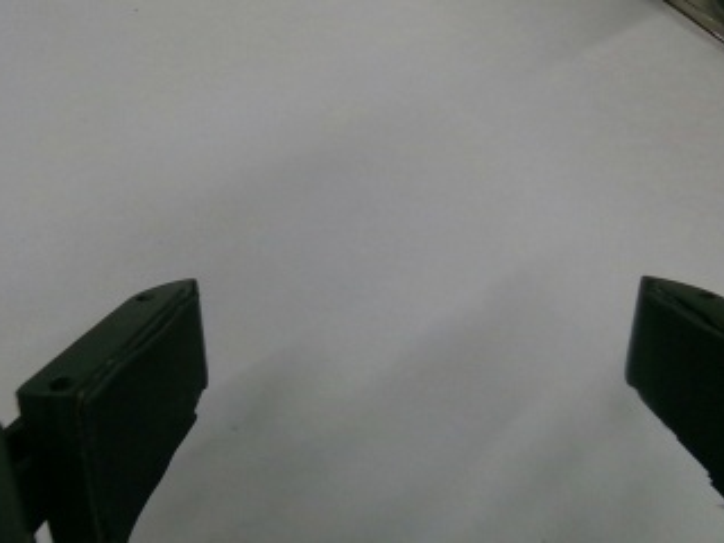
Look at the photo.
### Check: the spot at 476,220 nearer than 200 mm to camera? (yes/no)
yes

### Is the spot at 82,247 less than 65 mm away from where the picture was taken? (yes/no)
no

### From the camera's point of view, which is nearer: the spot at 399,186 or the spot at 716,308?
the spot at 716,308

### How far does the spot at 675,345 lie from the point of view of this shot? Roughly is fine.
79 mm

### Give me the depth of the spot at 12,279. Roughly is fine.
134 mm

